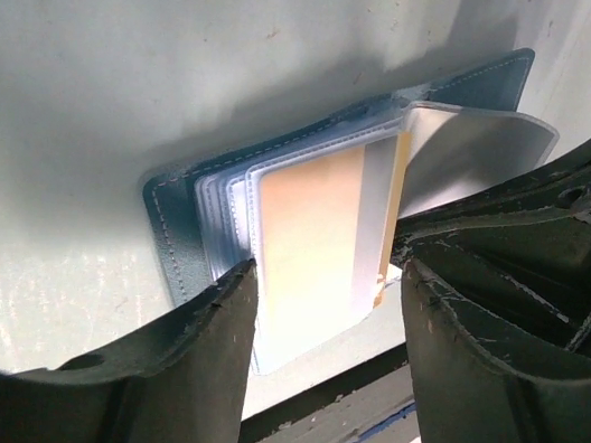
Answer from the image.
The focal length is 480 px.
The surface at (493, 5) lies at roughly 16.6 centimeters from the camera.
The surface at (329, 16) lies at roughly 13.0 centimeters from the camera.
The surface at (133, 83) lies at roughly 11.1 centimeters from the camera.
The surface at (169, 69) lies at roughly 11.4 centimeters from the camera.
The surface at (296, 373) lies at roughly 22.8 centimeters from the camera.
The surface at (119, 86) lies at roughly 10.9 centimeters from the camera.
